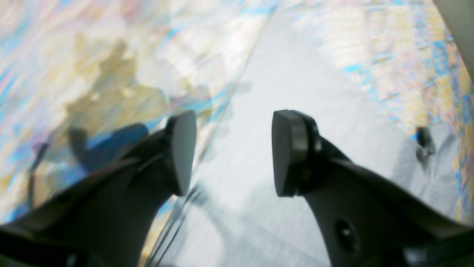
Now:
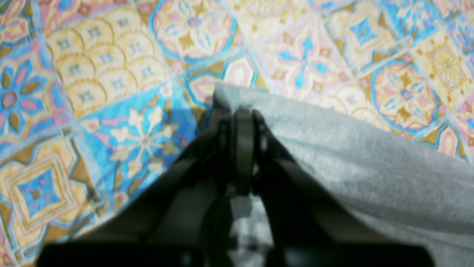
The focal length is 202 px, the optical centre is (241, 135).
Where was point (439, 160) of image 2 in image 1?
hidden
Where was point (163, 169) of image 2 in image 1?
hidden
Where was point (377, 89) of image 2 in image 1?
hidden
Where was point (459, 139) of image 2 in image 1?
hidden
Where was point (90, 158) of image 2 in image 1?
hidden
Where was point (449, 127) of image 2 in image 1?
hidden
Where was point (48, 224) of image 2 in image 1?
hidden
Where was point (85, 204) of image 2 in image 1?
hidden
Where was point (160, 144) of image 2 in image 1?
hidden
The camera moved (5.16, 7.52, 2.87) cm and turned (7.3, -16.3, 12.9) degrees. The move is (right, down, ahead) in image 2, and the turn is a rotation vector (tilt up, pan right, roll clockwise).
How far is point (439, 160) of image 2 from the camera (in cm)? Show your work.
In image 1: hidden, so can't triangulate
Depth by eye ≈ 19.0 cm
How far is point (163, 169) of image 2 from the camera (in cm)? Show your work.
In image 1: hidden, so can't triangulate
Depth by eye ≈ 17.1 cm
